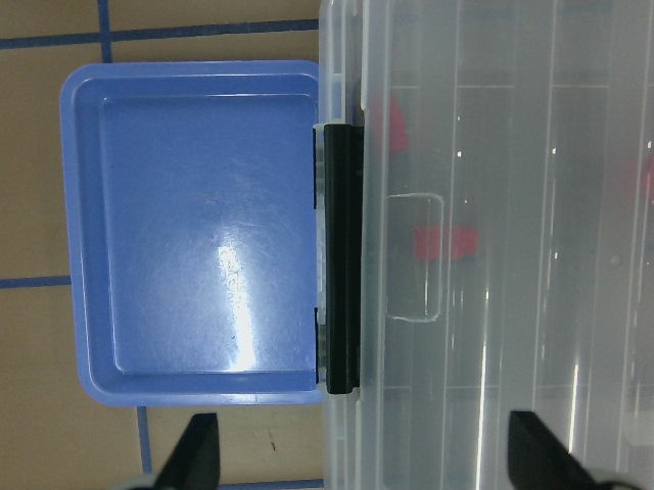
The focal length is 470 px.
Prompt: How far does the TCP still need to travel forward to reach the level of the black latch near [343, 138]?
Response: 15.5 centimetres

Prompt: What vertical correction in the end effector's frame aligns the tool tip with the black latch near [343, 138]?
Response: 11.2 centimetres up

